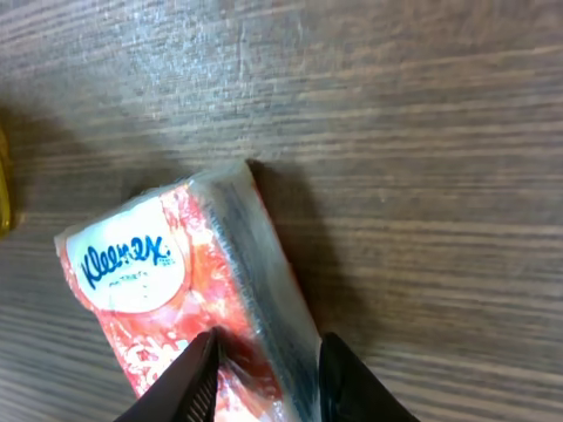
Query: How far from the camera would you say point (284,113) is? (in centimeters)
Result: 9.0 centimeters
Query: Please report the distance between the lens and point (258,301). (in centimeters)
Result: 8.6 centimeters
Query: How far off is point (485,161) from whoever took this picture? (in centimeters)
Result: 7.7 centimeters
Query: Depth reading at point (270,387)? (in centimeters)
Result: 8.8 centimeters
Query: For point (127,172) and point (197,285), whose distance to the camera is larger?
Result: point (127,172)
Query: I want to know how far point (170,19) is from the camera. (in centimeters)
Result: 9.3 centimeters
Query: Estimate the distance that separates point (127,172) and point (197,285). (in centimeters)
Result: 4.9 centimeters
